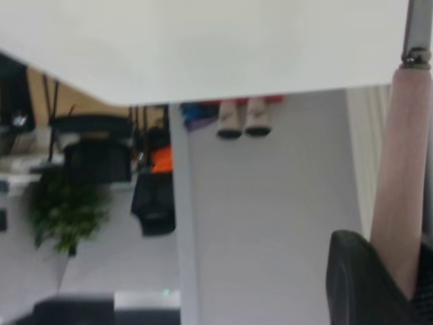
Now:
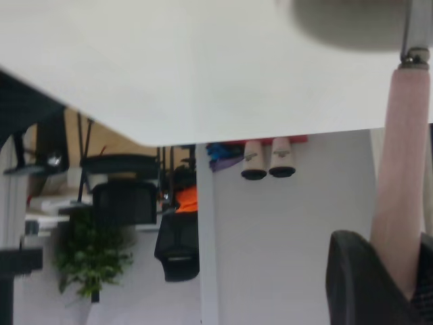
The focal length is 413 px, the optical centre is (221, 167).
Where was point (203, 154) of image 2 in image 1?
[178, 114]
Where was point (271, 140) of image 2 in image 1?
[246, 100]
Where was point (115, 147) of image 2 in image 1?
[85, 108]
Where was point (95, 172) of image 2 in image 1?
[65, 132]
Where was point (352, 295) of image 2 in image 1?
on the gripper
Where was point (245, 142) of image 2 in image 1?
[219, 102]
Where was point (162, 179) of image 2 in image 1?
[136, 139]
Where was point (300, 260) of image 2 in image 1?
[274, 218]
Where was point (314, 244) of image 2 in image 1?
[288, 203]
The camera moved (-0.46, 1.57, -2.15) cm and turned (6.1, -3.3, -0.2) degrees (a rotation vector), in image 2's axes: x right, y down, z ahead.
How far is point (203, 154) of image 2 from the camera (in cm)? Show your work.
Match in image 1: (178, 114)
Lens distortion: small
Without the rotation = (178, 114) rotated by (-6.1, 3.3, 0.2) degrees = (202, 158)
Parallax in y = 158 - 154 = 4 px, too small to triangulate
Depth by eye ~ 185.0 cm
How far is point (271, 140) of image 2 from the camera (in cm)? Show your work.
Match in image 1: (246, 100)
Lens distortion: small
Without the rotation = (246, 100) rotated by (-6.1, 3.3, 0.2) degrees = (270, 144)
Parallax in y = 144 - 140 = 4 px, too small to triangulate
Depth by eye ~ 170.2 cm
